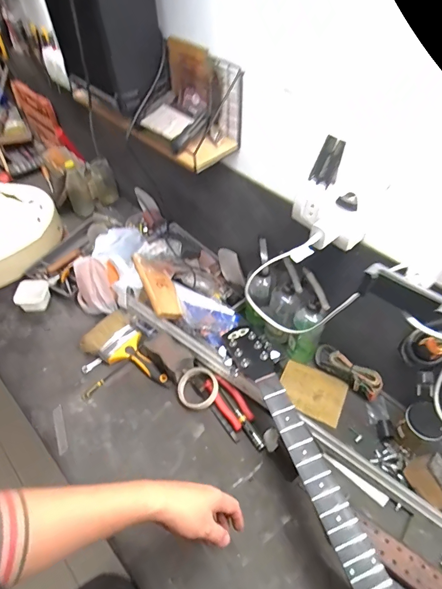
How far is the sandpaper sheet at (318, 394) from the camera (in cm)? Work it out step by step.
Edges: (280, 377), (342, 407)
Actual span ~ 15.2 cm
Apparent span = sqrt((342 - 280)**2 + (407 - 377)**2) = 69 px
Focal length ~ 370 px
Depth = focal length * actual span / apparent span = 370 * 15.2 / 69 = 81.5 cm
